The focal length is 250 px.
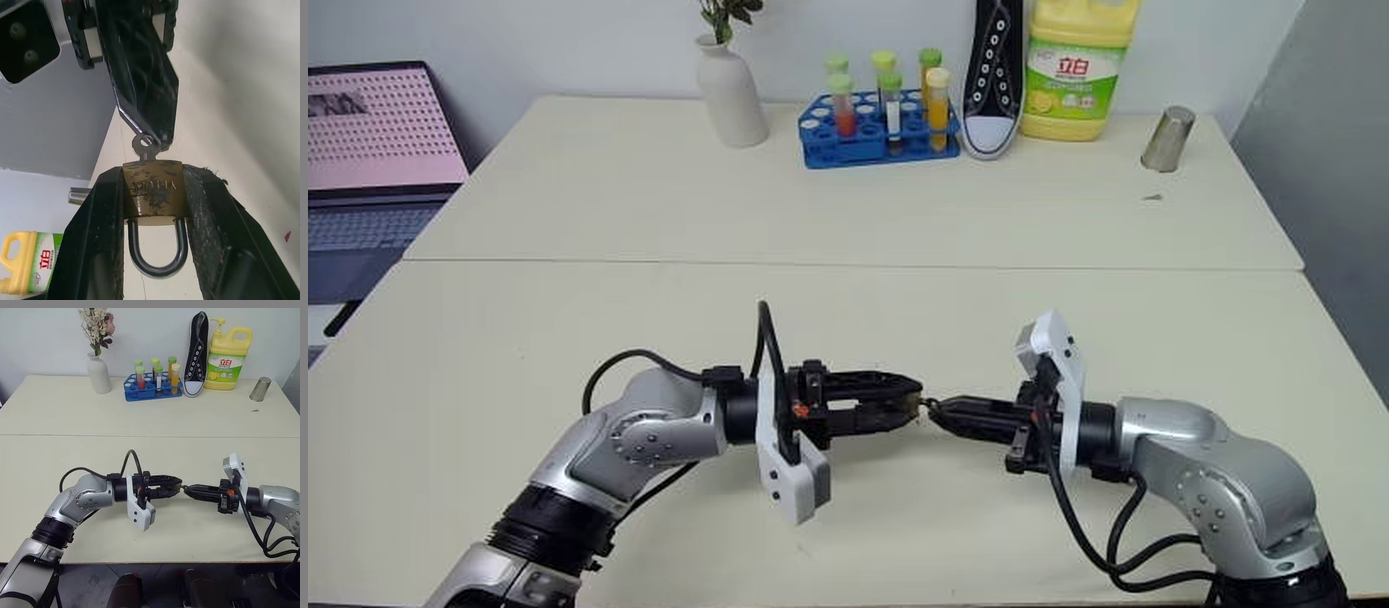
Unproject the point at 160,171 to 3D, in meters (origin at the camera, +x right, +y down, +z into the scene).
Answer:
(0.004, 0.008, 0.090)

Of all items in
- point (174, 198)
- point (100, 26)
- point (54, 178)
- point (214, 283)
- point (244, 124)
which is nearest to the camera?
point (214, 283)

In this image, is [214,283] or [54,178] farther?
[54,178]

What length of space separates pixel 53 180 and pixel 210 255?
32.71 inches

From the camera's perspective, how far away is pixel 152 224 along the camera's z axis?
0.094 m

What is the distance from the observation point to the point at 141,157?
0.101m

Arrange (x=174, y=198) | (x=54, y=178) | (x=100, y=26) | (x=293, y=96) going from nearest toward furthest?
(x=174, y=198) < (x=100, y=26) < (x=293, y=96) < (x=54, y=178)

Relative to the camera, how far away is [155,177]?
0.292 feet

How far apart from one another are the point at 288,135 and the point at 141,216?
11.1 centimetres

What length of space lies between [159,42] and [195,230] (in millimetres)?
78

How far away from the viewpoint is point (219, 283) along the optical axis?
6.3 cm

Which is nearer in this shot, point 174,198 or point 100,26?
point 174,198

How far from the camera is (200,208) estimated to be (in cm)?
7.4

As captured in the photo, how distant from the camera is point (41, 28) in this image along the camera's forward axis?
12.8cm

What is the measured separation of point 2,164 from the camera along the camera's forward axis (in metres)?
0.756

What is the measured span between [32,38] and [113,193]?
106mm

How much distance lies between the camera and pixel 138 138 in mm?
103

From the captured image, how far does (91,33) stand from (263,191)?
141mm

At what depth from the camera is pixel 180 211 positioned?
0.280 ft

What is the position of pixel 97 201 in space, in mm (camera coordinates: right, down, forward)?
(-15, 15, 70)

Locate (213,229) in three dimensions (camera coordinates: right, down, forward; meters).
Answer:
(0.016, 0.021, 0.065)

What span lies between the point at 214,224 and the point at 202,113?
7.54 inches
